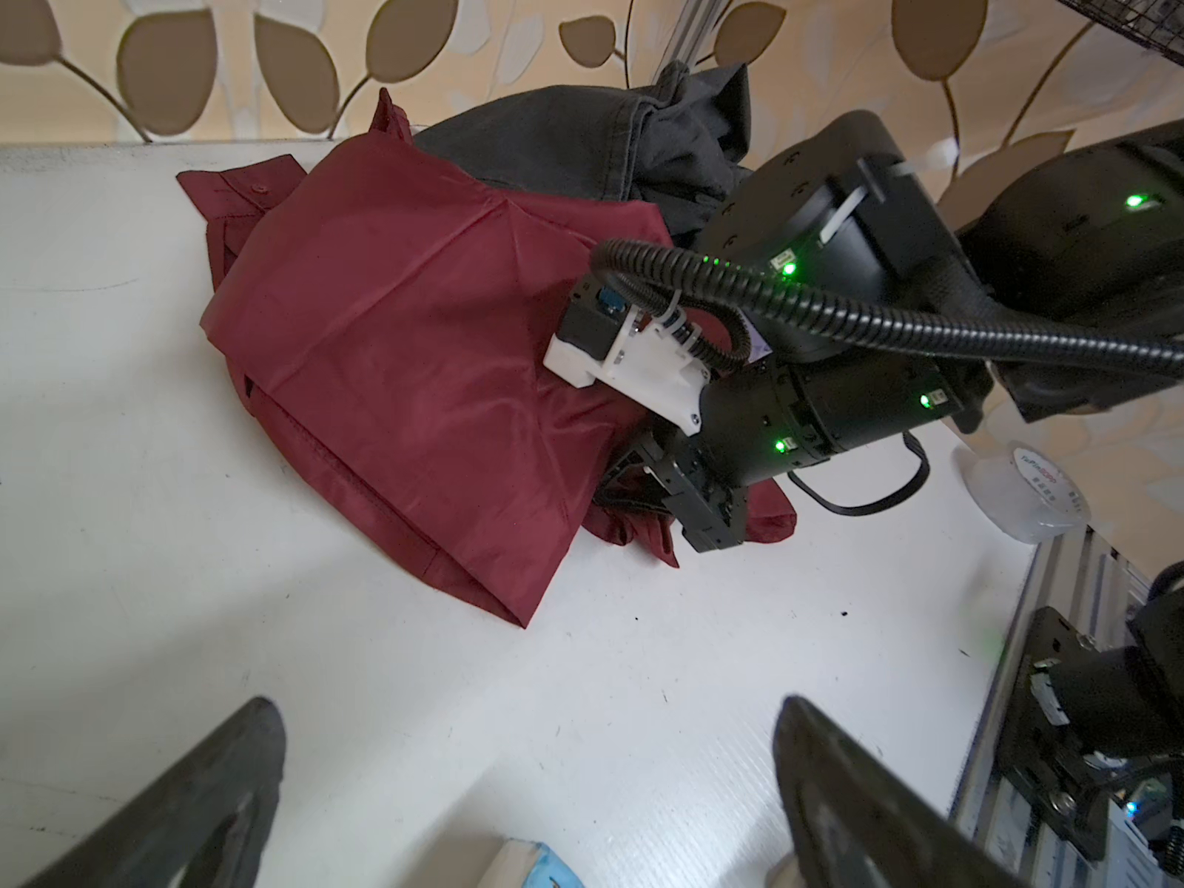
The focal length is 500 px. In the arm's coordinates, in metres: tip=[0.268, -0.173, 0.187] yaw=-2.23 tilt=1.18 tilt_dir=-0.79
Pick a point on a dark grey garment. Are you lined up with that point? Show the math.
Dark grey garment: at (653, 143)
Spot straight below the gripper: (404, 819)
Offset right in the picture ≈ 0.108 m
Offset up in the picture ≈ 0.382 m
Picture right, in the arm's axes = (cos(yaw), sin(yaw)) = (cos(-2.23), sin(-2.23)) = (-0.612, -0.790)
Picture up, in the arm's axes = (-sin(yaw), cos(yaw)) = (0.790, -0.612)
Move = offset right × picture right + offset up × picture up = 0.108 × (-0.612, -0.790) + 0.382 × (0.790, -0.612) = (0.236, -0.319) m
New position = tip + move = (0.268, -0.173) + (0.236, -0.319) = (0.504, -0.492) m
Length of the move = √(0.236² + (-0.319)²) = 0.397 m
Lined up (within 0.02 m)? 0.397 ≥ 0.02, so no
